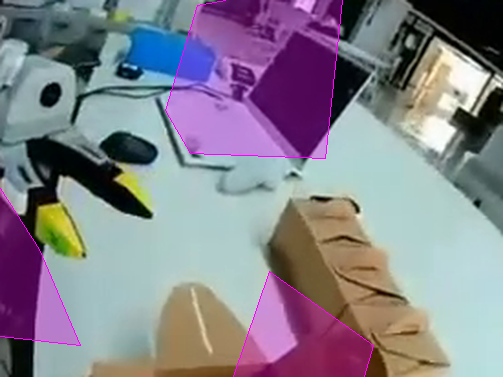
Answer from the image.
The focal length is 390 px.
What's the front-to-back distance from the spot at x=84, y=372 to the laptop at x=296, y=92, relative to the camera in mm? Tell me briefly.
559 millimetres more distance.

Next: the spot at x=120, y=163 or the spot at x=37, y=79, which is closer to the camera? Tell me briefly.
Closer: the spot at x=37, y=79

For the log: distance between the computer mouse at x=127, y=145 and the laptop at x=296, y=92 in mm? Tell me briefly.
Just about 416 millimetres.

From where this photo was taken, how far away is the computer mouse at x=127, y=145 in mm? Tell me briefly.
619 millimetres or so.

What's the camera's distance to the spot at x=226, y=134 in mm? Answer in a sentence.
Its depth is about 823 millimetres.

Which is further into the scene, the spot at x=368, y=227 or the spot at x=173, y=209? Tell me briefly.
Farther: the spot at x=368, y=227

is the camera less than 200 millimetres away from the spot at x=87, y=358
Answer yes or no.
no

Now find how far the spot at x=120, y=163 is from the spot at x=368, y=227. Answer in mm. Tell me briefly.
Roughly 472 millimetres in a straight line.

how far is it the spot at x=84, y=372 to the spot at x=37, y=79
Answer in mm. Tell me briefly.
Close to 256 millimetres.

